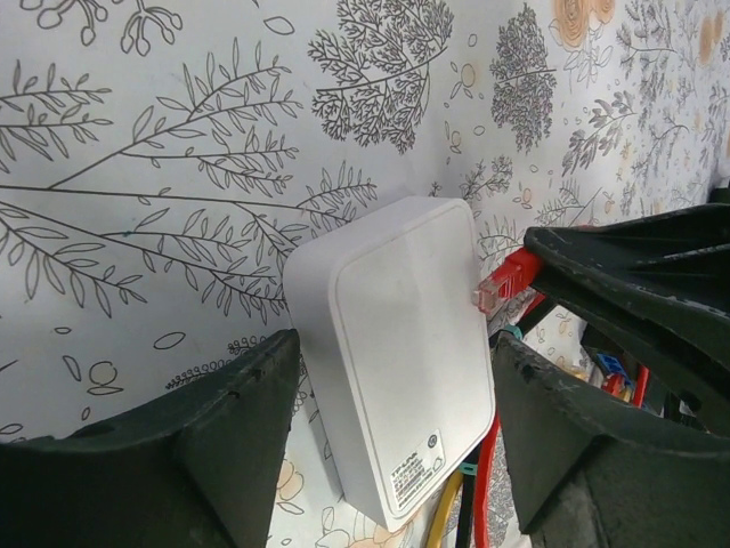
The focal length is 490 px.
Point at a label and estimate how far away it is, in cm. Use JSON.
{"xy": [424, 462], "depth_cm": 17.5}
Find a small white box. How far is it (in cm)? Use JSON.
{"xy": [380, 280], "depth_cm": 14.5}
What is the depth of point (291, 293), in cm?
14.6
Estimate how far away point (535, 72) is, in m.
0.232
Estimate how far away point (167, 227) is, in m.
0.121
